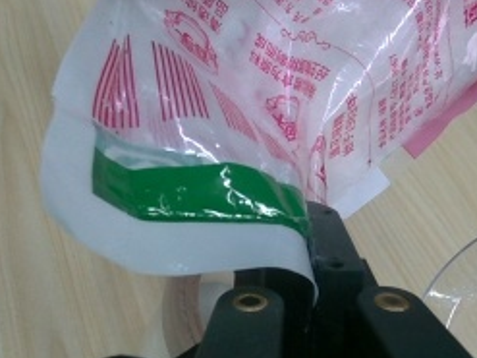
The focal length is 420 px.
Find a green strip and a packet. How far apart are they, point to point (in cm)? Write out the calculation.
Green strip: at (215, 192), depth ≈ 8.9 cm
Packet: at (163, 148), depth ≈ 9.3 cm
Offset in the image plane ≈ 1.6 cm
Depth offset = 9.3 − 8.9 = 0.4 cm
Total distance = √(offset in the image plane² + depth offset²) = √(1.6² + 0.4²) = 1.6 cm
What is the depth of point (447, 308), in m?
0.152
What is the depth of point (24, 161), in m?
0.247
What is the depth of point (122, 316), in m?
0.221
